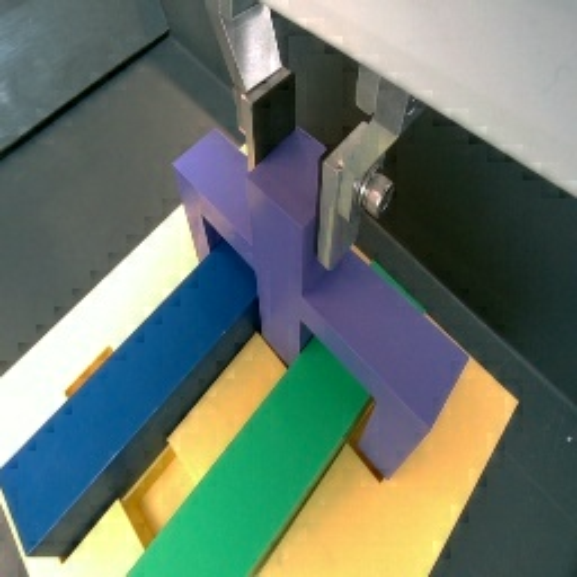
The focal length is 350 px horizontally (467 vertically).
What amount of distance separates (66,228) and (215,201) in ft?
0.721

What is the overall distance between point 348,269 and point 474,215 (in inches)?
5.42

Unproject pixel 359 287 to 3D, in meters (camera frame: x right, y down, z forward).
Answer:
(0.034, 0.000, 0.156)

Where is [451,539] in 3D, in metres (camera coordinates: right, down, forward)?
(0.106, 0.118, 0.217)

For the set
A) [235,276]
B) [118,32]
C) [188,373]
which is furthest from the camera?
[118,32]

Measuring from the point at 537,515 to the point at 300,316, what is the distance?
7.46 inches

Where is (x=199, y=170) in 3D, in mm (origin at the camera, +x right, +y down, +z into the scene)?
(-45, -48, 191)

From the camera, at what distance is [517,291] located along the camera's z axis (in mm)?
243

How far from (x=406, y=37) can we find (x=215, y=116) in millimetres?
335

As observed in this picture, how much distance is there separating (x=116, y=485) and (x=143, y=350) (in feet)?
0.176

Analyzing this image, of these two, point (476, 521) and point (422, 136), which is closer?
point (476, 521)

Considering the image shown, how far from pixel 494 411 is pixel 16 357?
13.40 inches

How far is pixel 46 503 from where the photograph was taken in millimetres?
161

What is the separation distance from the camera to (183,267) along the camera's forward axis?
0.787 ft

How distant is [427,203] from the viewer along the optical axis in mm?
268

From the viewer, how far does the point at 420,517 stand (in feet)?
0.575

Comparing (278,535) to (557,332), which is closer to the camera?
(278,535)

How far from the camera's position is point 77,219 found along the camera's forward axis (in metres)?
0.328

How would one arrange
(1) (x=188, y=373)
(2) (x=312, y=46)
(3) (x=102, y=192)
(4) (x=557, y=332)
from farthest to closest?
(3) (x=102, y=192) > (2) (x=312, y=46) > (4) (x=557, y=332) > (1) (x=188, y=373)

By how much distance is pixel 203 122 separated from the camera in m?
0.370

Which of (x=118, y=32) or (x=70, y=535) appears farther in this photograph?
(x=118, y=32)

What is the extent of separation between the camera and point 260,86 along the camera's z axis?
13.1cm

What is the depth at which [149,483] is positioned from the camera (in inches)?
8.10
